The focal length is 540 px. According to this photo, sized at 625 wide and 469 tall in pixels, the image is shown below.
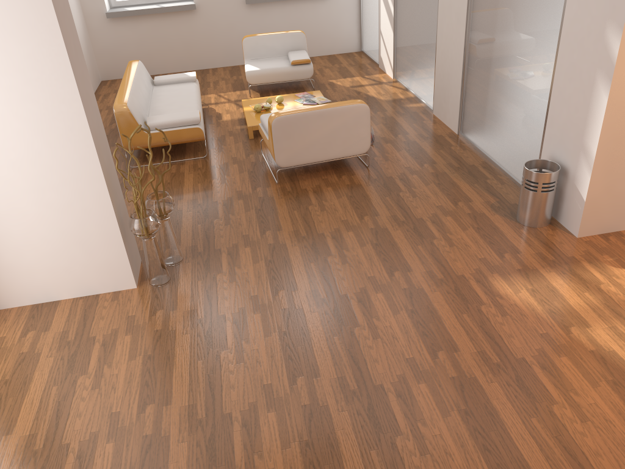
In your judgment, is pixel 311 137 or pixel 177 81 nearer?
pixel 311 137

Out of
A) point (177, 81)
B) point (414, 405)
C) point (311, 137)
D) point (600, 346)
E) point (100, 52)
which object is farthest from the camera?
point (100, 52)

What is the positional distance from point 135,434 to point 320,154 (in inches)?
117

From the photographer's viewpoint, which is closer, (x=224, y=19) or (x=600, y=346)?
(x=600, y=346)

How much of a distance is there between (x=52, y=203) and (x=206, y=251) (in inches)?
45.4

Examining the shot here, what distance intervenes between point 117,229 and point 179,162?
2.21m

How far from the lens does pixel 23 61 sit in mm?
2916

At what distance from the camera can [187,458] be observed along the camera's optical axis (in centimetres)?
256

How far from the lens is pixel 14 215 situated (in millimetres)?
3341

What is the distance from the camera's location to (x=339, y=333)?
322 centimetres

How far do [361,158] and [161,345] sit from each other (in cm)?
292

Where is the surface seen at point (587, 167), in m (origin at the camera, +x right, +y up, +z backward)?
(1.87, 0.45, -3.68)

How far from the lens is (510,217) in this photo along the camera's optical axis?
4228mm

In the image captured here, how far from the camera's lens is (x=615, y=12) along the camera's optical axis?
321cm

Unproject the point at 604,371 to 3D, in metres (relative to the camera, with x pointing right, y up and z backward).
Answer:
(1.53, -0.72, -2.84)

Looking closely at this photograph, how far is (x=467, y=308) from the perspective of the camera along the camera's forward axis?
334 centimetres

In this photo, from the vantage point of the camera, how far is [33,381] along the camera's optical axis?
120 inches

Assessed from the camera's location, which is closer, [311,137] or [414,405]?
[414,405]

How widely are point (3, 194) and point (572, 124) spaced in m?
3.75

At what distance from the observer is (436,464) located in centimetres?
244

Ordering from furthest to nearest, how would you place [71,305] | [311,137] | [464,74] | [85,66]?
[464,74] > [311,137] > [71,305] > [85,66]

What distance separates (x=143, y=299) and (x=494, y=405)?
2289 mm

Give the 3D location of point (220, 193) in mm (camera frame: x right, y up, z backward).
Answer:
(-837, 375, -4931)
